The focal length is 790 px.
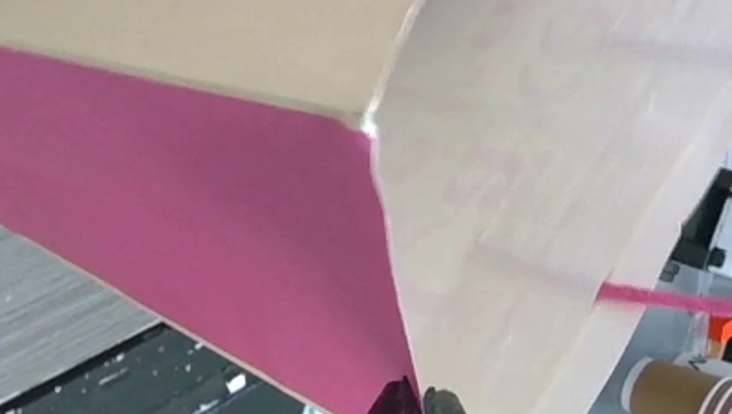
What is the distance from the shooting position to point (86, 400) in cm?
40.2

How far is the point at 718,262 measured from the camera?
0.494 metres

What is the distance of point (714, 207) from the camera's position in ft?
1.639

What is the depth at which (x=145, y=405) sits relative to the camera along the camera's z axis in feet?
1.393

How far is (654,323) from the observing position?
81.7 centimetres

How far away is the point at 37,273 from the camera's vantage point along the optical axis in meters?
0.372

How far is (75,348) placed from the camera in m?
0.392

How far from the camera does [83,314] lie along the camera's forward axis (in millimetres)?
391

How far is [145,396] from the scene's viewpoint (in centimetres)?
42.5
